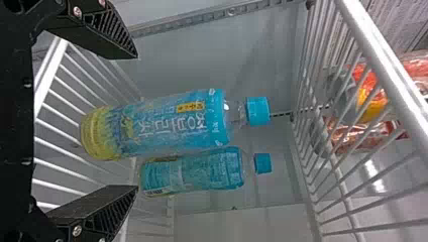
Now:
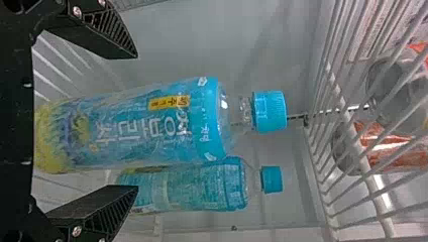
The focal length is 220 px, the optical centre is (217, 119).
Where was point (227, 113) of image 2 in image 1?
[229, 113]
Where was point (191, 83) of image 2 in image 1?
[204, 93]
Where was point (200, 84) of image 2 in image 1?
[210, 93]
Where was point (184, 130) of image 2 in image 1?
[201, 125]
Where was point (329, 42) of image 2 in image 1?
[304, 55]
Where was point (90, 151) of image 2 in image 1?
[134, 142]
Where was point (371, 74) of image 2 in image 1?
[328, 82]
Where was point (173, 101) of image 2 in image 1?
[193, 106]
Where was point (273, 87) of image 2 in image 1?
[263, 89]
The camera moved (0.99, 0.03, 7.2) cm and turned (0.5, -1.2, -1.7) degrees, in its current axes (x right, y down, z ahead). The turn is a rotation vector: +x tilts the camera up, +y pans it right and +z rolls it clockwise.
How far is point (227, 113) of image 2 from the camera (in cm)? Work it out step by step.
Match in image 1: (229, 113)
Lens distortion: small
With the camera's turn undone = (229, 113) rotated by (-0.5, 1.2, 1.7) degrees = (234, 115)
Parallax in x = 234 - 227 = 7 px, too small to triangulate
Depth by eye: about 16.1 cm
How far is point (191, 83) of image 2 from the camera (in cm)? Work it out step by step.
Match in image 1: (204, 93)
Lens distortion: small
With the camera's turn undone = (204, 93) rotated by (-0.5, 1.2, 1.7) degrees = (209, 95)
Parallax in x = 209 - 191 = 18 px
Pixels from centre = 209 - 217 = -8 px
Depth = (focal length * move right - pixels from centre * move ahead) / parallax = (220 * 0.99 - (-8) * 7.2) / 18 = (217.8 - (-57.6)) / 18 = 275.4 / 18 = 15.3 cm
